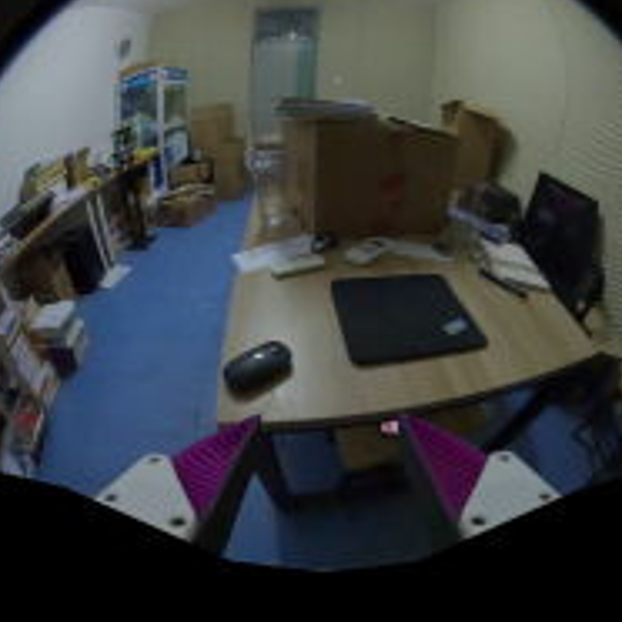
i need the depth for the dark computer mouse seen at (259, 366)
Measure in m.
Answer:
0.390 m
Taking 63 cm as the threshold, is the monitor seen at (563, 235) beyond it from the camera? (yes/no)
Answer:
yes
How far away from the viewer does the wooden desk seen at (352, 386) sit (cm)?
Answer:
39.6 cm
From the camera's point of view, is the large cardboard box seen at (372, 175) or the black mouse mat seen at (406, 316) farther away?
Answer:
the large cardboard box
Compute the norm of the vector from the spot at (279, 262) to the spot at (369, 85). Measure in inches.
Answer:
140.5 in
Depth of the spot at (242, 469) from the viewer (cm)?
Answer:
10.9 cm
